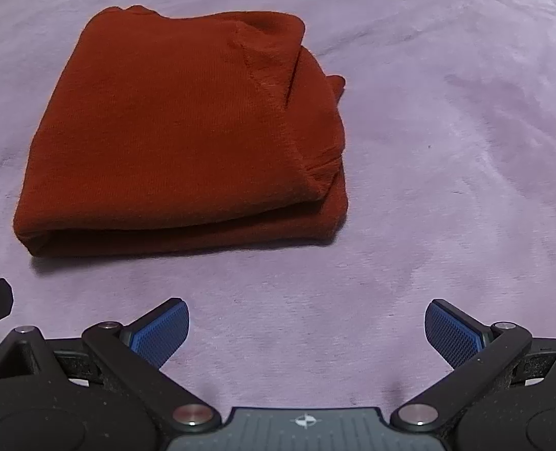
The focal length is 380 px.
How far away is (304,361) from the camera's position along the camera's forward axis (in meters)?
0.21

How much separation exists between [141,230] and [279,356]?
0.398 feet

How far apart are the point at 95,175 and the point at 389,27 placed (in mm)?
338

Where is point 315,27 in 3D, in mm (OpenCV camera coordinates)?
(38, -214, 373)

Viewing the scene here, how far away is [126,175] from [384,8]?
35.5cm

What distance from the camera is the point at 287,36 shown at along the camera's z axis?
0.31m

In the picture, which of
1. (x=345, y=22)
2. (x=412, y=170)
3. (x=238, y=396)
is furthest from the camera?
(x=345, y=22)

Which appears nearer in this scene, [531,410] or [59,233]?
[531,410]

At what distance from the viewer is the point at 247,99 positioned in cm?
25.5

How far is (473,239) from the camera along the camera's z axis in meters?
0.24

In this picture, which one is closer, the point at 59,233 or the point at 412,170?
the point at 59,233

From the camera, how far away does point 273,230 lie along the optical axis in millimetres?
242

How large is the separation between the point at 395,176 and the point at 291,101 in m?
0.10

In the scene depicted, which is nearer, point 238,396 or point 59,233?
point 238,396

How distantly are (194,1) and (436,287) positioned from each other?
16.90 inches

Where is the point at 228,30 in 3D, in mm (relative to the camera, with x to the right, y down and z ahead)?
(-47, -176, 312)

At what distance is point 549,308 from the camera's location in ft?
0.67

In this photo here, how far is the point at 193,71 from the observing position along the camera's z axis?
27.3cm

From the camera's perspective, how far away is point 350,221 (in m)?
0.26

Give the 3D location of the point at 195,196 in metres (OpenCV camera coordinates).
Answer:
(-0.050, -0.017, 0.229)

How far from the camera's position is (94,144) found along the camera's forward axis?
241mm

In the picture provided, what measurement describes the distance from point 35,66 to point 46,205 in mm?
290

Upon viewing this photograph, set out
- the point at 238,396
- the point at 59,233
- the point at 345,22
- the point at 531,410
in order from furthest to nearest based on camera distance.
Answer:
1. the point at 345,22
2. the point at 59,233
3. the point at 238,396
4. the point at 531,410
